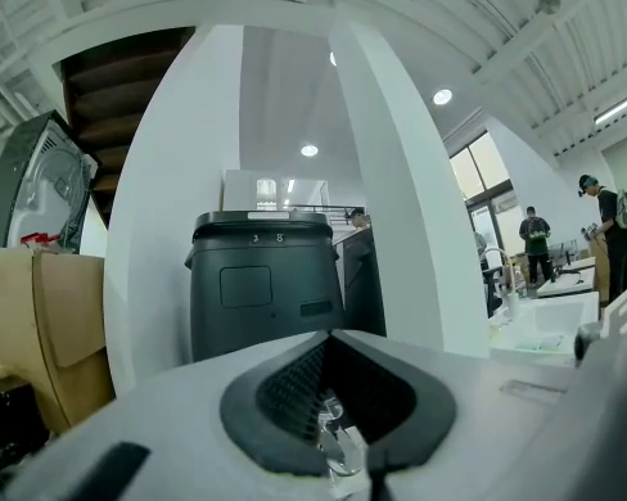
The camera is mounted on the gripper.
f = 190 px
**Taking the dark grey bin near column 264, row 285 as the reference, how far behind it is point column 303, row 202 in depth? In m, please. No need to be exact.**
5.3 m

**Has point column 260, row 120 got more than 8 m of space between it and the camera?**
No

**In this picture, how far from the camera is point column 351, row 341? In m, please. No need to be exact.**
0.1 m

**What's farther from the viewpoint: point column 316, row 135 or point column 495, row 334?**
Point column 316, row 135

